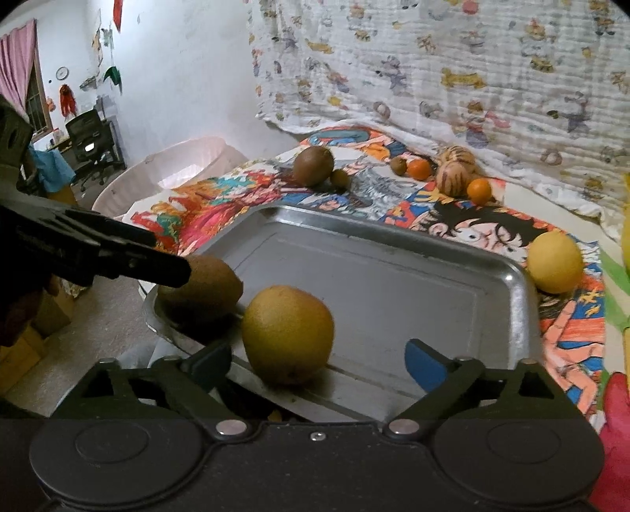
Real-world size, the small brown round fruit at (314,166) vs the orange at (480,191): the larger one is the small brown round fruit.
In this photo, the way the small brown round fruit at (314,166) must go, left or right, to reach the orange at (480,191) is right.
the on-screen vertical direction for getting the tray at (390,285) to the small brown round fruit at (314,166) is up
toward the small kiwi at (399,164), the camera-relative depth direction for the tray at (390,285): farther
